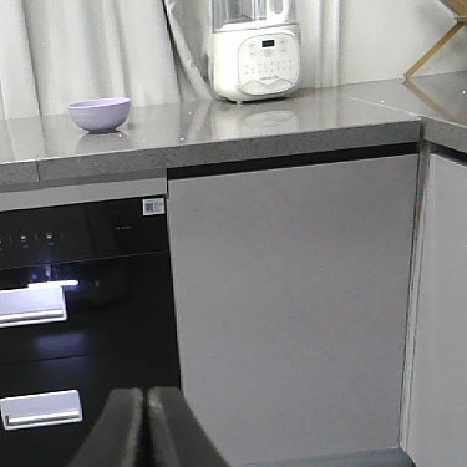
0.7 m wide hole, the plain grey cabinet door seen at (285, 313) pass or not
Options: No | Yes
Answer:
Yes
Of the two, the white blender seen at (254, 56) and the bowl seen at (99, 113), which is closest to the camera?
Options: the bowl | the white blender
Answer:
the bowl
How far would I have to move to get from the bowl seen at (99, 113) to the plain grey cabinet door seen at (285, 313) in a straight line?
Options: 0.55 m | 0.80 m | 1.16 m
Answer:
0.55 m
